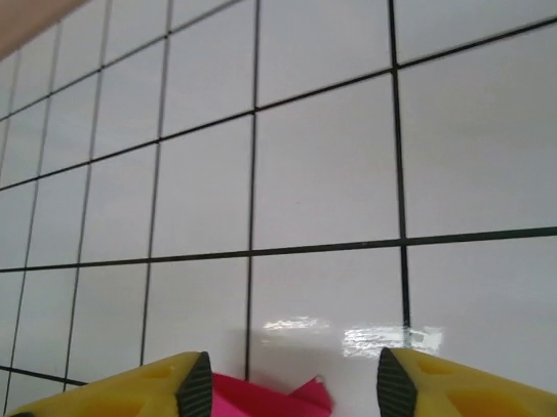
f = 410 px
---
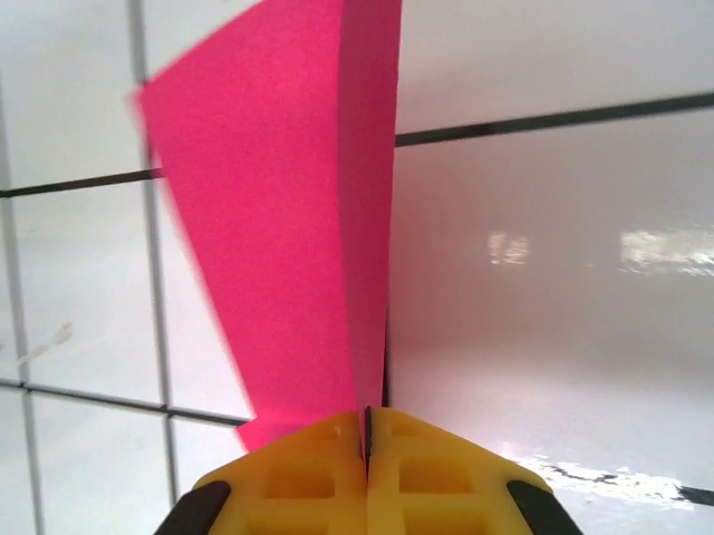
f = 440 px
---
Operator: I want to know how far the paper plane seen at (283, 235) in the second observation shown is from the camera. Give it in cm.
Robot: 12.3
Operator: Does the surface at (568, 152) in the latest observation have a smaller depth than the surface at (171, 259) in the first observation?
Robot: yes
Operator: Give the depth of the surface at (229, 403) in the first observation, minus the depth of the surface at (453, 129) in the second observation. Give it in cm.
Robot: 6.9
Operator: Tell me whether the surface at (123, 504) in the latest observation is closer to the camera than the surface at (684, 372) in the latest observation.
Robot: no
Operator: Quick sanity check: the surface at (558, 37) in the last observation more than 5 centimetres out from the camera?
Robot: yes
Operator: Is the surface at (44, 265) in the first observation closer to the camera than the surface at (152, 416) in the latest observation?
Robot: no
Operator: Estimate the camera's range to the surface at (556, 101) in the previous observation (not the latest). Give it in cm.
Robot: 18.3
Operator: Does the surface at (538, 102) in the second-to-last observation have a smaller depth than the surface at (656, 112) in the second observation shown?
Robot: no
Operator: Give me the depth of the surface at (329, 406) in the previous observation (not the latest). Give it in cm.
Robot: 21.2
